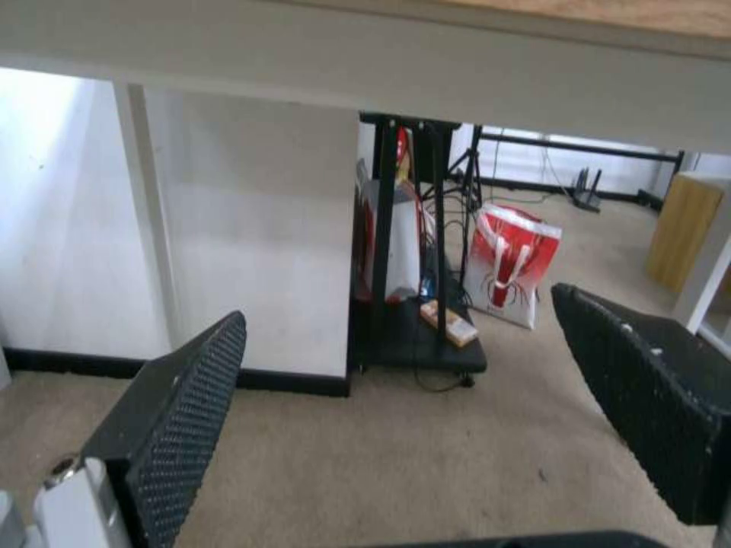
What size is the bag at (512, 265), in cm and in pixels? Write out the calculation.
Physical size ≈ 26.5 cm
Edge pixels: (469, 253), (543, 274)
Size in the image = sqrt((543 - 469)^2 + (274 - 253)^2) = 77 px
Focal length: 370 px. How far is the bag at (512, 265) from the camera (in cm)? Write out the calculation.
Distance = focal length * physical size / size in the image = 370 * 26.5 / 77 = 127.3 cm
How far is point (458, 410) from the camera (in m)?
1.04
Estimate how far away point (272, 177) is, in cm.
83.1
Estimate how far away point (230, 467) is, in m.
0.84
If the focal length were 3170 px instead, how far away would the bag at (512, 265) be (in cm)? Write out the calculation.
Distance = focal length * physical size / size in the image = 3170 * 26.5 / 77 = 1091.0 cm
